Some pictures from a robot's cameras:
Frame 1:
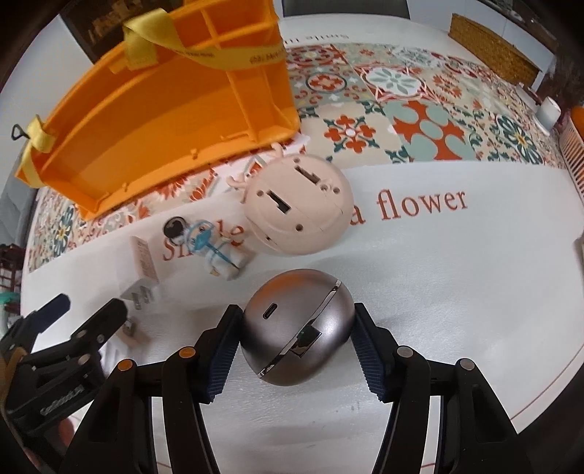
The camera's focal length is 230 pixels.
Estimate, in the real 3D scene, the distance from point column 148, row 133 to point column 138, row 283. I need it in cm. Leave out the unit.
12.7
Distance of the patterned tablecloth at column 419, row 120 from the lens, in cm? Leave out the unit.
18.4
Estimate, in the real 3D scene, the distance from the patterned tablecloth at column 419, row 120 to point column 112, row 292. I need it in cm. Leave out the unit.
37.1
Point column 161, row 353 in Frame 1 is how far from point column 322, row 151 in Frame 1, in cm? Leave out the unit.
22.4
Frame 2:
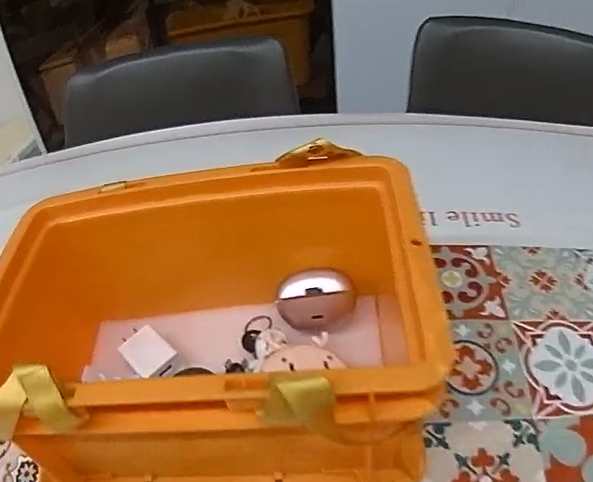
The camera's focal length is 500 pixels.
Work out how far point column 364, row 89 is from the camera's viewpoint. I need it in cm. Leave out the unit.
114.6
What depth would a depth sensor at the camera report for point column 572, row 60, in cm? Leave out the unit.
67.0
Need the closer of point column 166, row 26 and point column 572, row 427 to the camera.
point column 572, row 427
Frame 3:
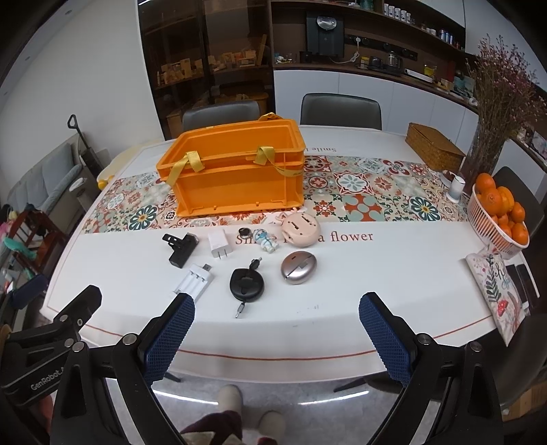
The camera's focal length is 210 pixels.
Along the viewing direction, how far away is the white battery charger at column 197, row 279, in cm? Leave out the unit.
34.6
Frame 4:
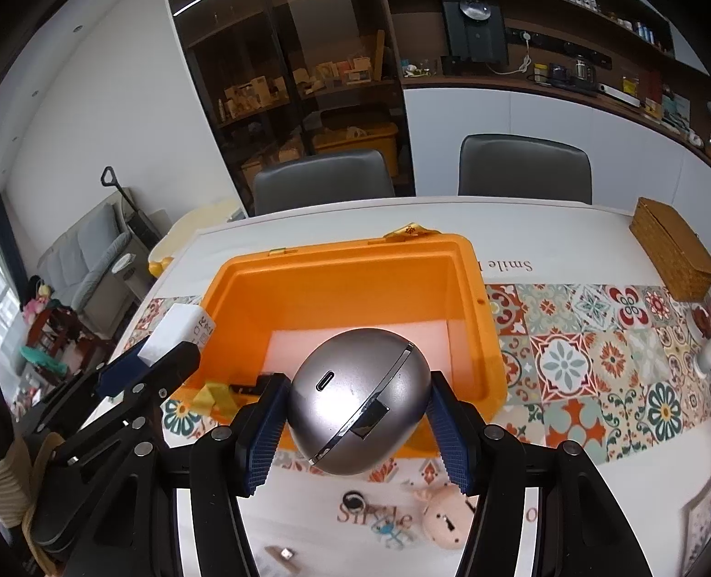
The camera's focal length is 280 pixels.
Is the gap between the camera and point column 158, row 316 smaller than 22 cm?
No.
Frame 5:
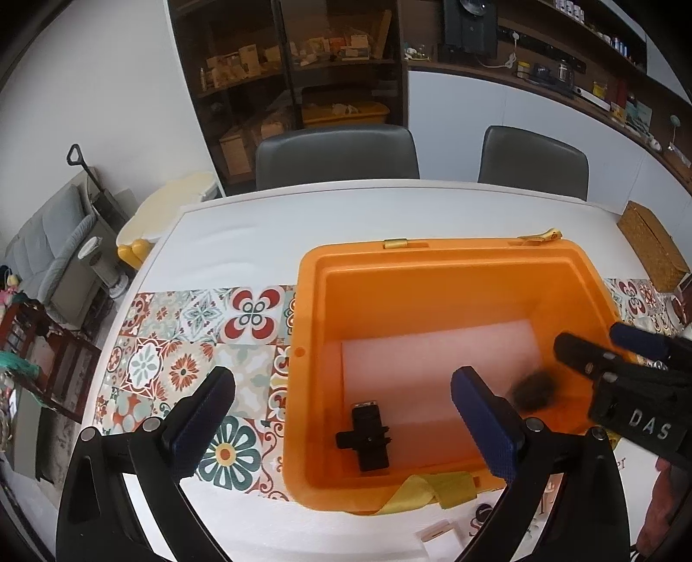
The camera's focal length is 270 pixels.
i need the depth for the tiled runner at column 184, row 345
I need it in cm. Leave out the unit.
34.3
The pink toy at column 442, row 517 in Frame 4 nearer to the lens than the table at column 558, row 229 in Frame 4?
Yes.
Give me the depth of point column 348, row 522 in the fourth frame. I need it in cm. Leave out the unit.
22.1
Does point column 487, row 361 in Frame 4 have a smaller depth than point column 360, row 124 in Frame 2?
Yes.
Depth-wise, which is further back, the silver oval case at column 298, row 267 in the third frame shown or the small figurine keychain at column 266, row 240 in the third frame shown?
small figurine keychain
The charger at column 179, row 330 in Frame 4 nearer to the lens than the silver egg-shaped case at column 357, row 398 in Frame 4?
No.
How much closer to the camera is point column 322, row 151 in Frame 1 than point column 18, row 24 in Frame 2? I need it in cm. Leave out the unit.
95.4
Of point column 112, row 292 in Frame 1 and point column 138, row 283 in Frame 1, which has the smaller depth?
point column 138, row 283 in Frame 1
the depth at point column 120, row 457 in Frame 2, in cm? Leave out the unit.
29.9
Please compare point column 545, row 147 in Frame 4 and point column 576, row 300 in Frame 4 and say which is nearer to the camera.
point column 576, row 300 in Frame 4
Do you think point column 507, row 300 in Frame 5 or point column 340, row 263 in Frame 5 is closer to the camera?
point column 340, row 263 in Frame 5
